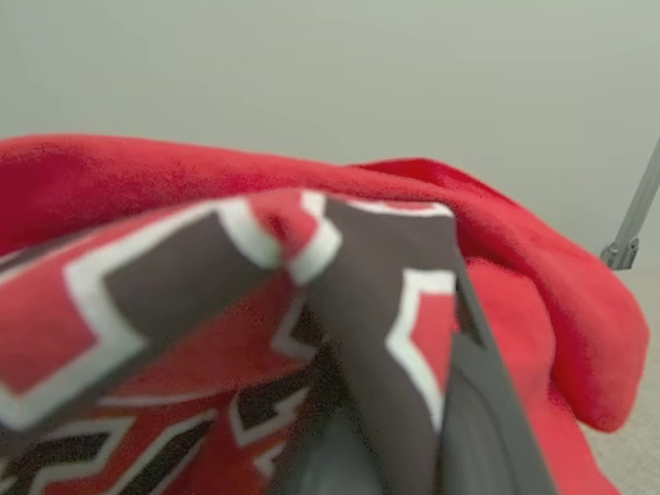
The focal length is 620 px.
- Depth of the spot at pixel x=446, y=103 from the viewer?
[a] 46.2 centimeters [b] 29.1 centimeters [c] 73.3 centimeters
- c
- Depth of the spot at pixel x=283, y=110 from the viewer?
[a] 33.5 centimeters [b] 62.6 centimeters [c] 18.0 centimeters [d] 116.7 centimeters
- b
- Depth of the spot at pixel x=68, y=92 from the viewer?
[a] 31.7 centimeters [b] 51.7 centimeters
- b
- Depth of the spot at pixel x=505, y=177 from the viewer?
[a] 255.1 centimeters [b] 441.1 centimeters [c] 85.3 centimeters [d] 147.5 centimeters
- c
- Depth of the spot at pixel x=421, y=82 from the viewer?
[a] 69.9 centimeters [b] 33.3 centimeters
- a
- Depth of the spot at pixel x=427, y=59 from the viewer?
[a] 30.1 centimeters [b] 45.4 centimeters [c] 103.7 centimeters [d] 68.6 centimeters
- d
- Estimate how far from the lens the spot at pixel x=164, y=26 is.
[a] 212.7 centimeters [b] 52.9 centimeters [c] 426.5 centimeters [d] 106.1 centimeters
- b
